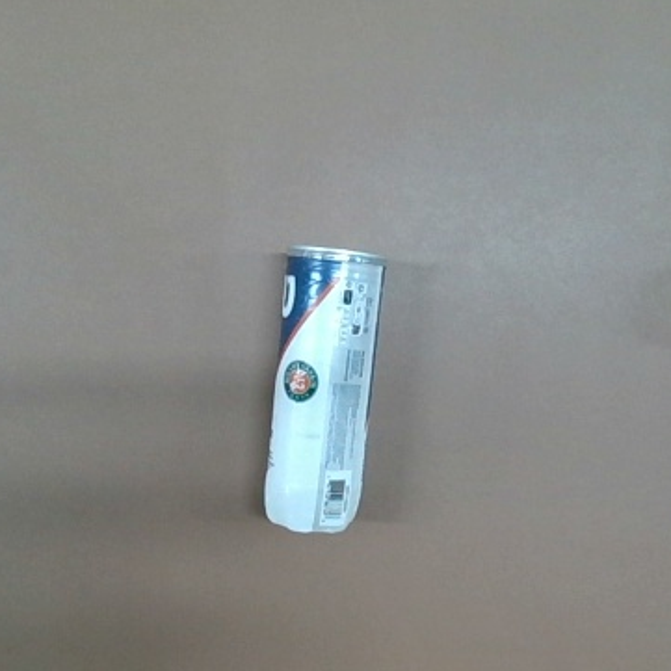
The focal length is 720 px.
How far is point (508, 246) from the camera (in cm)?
56.7
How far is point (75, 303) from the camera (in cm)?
58.1
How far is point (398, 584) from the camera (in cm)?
62.9
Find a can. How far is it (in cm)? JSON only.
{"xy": [333, 283], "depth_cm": 50.7}
